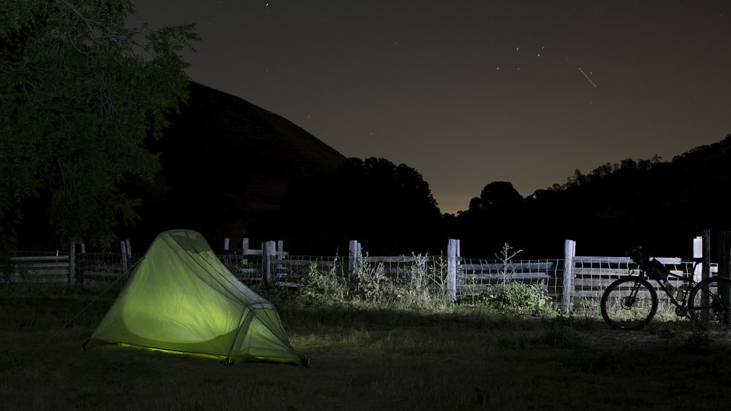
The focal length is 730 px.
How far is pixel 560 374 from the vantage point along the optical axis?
8.16 metres

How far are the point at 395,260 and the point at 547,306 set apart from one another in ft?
11.3

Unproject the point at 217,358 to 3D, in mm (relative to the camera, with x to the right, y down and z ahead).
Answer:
(-1956, 2029, 9680)

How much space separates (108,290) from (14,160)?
881 centimetres

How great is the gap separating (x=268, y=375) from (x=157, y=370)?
4.41ft

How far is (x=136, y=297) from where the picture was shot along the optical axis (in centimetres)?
1056

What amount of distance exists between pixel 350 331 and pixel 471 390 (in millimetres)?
4681

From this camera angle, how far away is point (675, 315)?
1276cm

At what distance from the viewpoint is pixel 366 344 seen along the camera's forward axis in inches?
420

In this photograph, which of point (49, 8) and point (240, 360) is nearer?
point (240, 360)

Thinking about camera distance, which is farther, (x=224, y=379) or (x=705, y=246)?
(x=705, y=246)

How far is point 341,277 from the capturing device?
56.4 feet

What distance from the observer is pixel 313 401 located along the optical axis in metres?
6.91

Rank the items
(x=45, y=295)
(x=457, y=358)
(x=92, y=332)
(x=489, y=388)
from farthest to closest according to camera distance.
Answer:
1. (x=45, y=295)
2. (x=92, y=332)
3. (x=457, y=358)
4. (x=489, y=388)

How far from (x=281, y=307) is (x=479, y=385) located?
814 cm

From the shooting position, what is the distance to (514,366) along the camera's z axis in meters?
8.70

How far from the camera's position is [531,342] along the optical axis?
10500 millimetres

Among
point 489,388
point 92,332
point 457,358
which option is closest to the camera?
point 489,388

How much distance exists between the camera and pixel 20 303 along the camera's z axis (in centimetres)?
1694

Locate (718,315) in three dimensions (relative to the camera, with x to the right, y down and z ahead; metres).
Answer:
(5.85, 1.83, 12.15)

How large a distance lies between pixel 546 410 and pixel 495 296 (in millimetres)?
8704

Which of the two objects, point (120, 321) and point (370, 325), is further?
point (370, 325)

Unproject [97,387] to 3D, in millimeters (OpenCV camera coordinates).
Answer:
(-2803, 1904, 7664)
